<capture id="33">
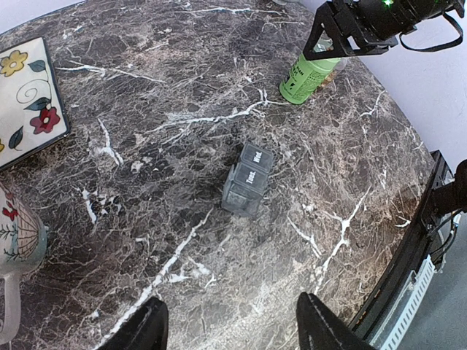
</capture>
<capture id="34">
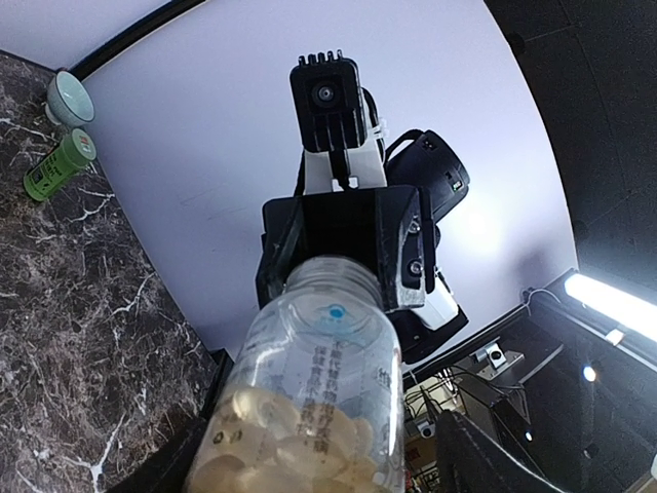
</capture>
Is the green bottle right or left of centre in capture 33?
Right
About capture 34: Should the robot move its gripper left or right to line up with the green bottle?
Left
